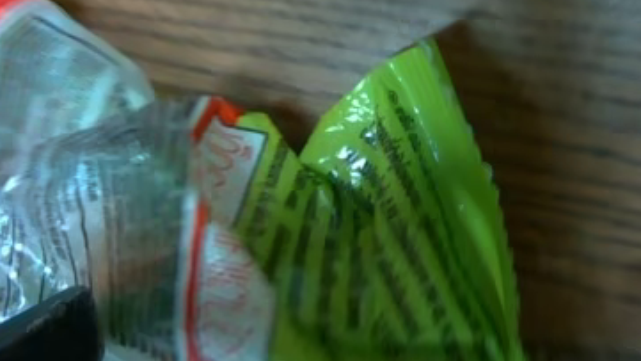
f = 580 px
How far back from the lens is the packet (mm)? No need to be exact.

91 millimeters.

In the gripper's frame of reference, is the packet up or down from the jaws' axis, and how much (mm)? No need to be exact.

Up 9 millimeters.

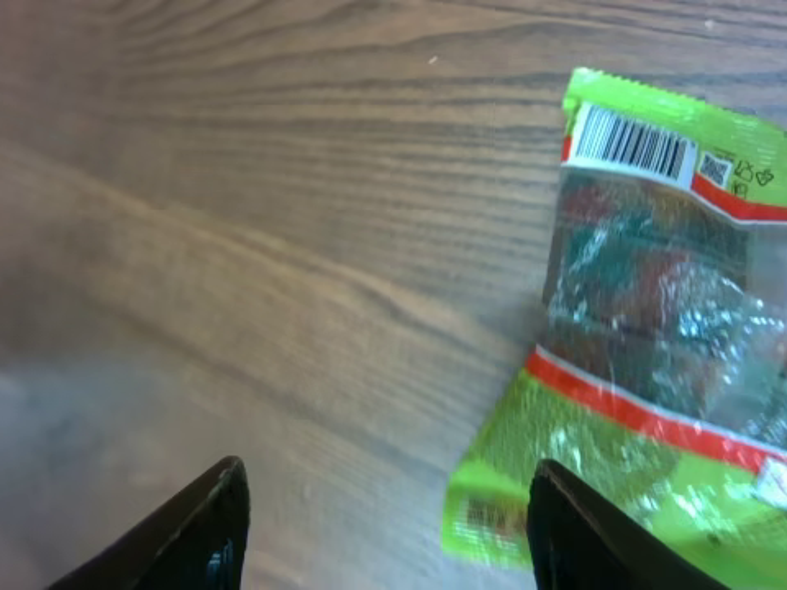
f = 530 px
How far back from the lens is the packet (mm)? No need to be exact.

156 millimeters.

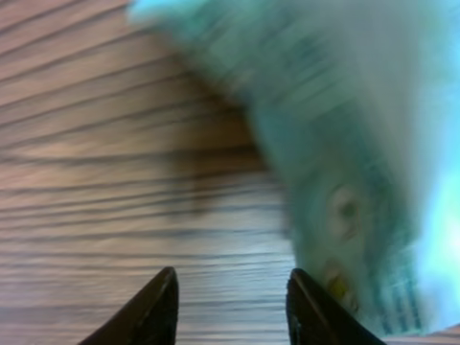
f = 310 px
How far back from the lens is the packet (mm)? No need to be exact.

87 millimeters.

